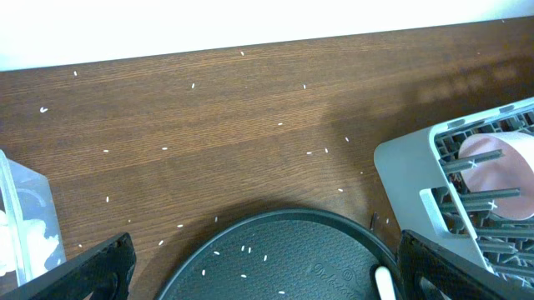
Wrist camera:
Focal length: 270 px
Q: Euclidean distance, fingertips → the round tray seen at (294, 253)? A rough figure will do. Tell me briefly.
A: 272 millimeters away.
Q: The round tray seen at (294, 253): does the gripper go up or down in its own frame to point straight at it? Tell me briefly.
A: Move down.
